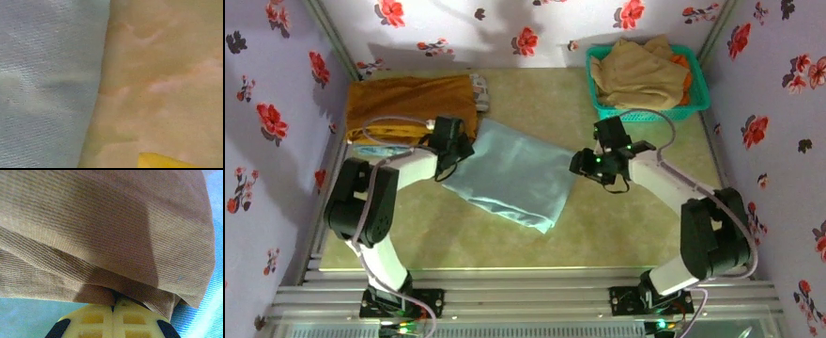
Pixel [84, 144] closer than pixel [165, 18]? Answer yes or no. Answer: No
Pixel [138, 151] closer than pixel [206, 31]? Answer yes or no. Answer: No
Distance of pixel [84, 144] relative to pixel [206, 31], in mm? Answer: I get 87 millimeters.
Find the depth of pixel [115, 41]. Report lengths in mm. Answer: Looks like 157 millimeters.
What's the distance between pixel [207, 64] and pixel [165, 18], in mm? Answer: Estimated: 28 millimeters.
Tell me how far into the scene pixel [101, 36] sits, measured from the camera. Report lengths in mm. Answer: The depth is 157 millimeters.
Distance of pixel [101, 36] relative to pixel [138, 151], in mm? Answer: It's about 62 millimeters.
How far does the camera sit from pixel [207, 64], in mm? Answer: The depth is 148 millimeters.
